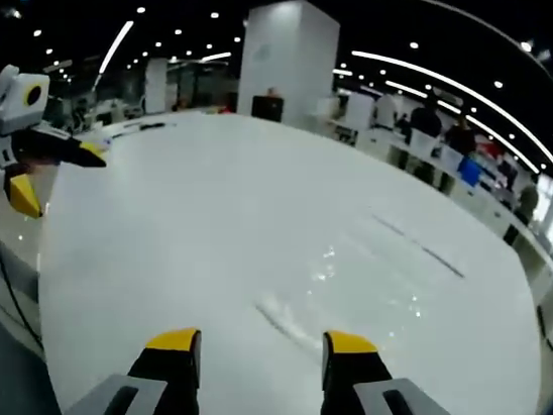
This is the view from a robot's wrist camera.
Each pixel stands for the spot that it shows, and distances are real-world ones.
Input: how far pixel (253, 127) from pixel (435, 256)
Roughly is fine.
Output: The distance is about 98 centimeters.
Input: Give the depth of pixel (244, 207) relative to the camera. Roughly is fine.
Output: Pixel (244, 207) sits about 37 centimeters away.
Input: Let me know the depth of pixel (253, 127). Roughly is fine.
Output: I'd estimate 106 centimeters.
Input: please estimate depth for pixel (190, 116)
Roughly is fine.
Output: I'd estimate 128 centimeters.
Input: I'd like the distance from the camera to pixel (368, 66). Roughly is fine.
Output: Approximately 420 centimeters.
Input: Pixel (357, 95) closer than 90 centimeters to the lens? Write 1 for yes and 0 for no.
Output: 0
